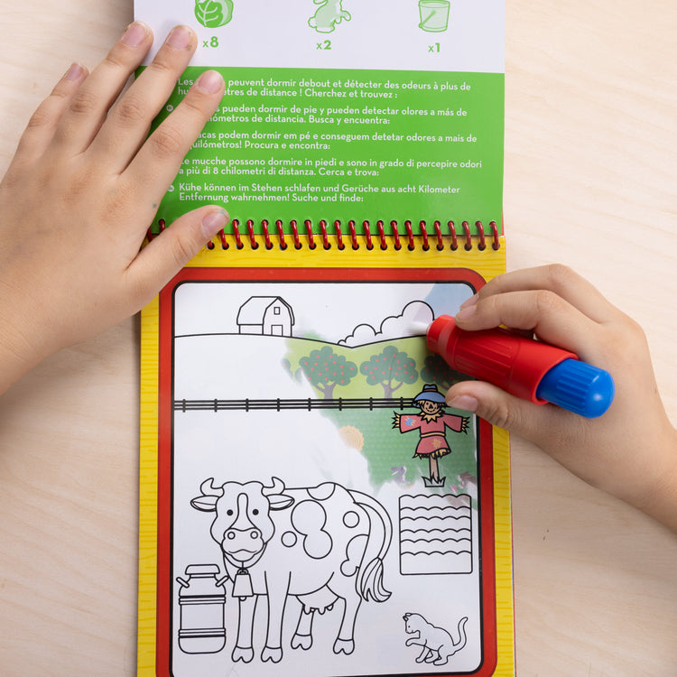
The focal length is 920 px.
Which is bigger in real life, the blue pen cap located at (578, 388) or the metal spiral binding located at (353, 235)?
Answer: metal spiral binding
Planning a pinch grasp: is the water pen located at (523, 367) narrower than the 0.41 inches finger gap?
Answer: no
Along its longest axis, how long is the water pen located at (523, 367)? (in inches) Digits only.
Answer: 3.3
For a two-finger grasp, how wide is the blue pen cap located at (578, 388)? (in inches) Digits only.
Answer: 0.8
Between the metal spiral binding located at (353, 235) and the blue pen cap located at (578, 388), which is at greater depth?
Answer: metal spiral binding
